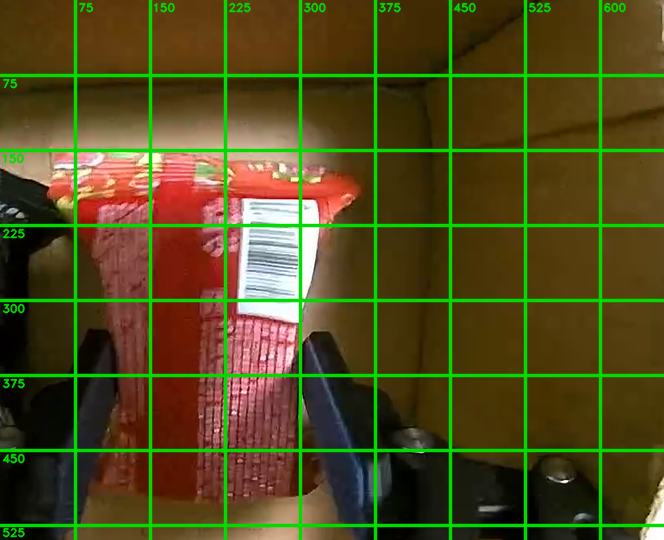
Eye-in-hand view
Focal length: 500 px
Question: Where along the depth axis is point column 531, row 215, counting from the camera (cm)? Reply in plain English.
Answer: Somewhere near 11.5 centimeters.

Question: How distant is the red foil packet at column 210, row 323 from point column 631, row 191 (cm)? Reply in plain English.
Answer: That's roughly 9.5 centimeters.

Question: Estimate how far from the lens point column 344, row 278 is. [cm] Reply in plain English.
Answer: Its depth is about 15.7 centimeters.

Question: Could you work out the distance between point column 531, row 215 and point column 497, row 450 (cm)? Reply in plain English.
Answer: Approximately 6.4 centimeters.

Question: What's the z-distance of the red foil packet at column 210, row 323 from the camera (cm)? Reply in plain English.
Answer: About 11.3 centimeters from the camera.

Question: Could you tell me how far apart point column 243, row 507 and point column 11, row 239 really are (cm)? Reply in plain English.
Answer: My estimate is 11.7 centimeters.

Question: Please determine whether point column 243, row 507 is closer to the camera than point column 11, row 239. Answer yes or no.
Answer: no

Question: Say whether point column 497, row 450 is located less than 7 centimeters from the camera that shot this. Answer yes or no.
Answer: no

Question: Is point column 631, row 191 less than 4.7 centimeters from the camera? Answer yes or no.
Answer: no

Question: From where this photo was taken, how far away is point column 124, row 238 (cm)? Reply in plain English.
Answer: The camera is 11.2 centimeters from point column 124, row 238.

